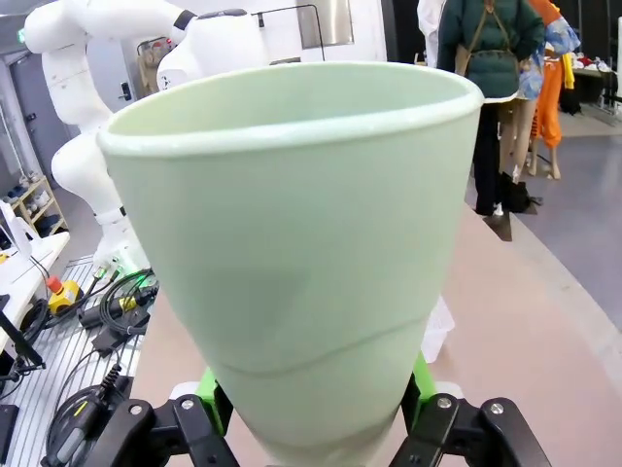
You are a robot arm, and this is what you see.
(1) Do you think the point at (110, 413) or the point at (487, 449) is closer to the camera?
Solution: The point at (487, 449) is the nearer one.
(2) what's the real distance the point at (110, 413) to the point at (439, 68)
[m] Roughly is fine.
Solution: approx 2.1m
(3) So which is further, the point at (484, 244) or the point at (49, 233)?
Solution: The more distant is the point at (49, 233).
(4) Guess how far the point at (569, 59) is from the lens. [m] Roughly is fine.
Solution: The camera is 1.7m from the point at (569, 59).
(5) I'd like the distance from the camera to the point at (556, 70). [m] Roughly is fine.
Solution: 1.8m or so.
